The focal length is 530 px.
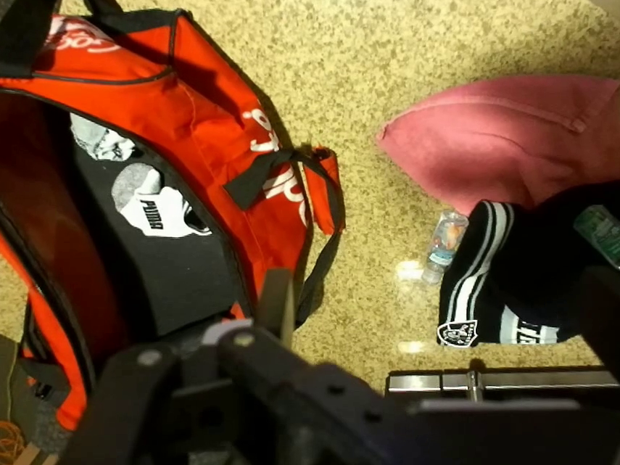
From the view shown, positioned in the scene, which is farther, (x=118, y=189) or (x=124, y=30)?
(x=118, y=189)

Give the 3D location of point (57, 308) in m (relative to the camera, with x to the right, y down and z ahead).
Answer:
(-0.271, 0.082, 0.590)

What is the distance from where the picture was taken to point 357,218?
68.0 centimetres

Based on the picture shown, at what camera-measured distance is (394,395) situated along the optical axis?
75.5cm

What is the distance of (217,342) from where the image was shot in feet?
0.38

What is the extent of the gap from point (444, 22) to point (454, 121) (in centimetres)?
10.4

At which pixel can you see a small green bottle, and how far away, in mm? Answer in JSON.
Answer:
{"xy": [613, 236], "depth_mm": 570}

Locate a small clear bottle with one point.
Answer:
(444, 239)

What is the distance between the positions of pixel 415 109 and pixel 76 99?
1.111 ft

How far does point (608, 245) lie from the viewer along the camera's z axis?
576 mm

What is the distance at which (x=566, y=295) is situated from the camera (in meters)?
0.61

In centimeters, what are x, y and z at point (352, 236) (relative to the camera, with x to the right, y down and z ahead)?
(5.6, 0.5, 69.4)

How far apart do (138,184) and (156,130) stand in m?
0.22

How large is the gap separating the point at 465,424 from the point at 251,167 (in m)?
0.47

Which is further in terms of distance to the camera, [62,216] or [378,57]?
[62,216]

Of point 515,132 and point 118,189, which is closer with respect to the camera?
point 515,132

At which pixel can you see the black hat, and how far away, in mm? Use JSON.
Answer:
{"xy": [547, 261], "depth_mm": 607}

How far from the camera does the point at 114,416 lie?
0.09 m

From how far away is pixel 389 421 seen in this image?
0.274 feet

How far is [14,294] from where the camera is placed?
2.806 feet
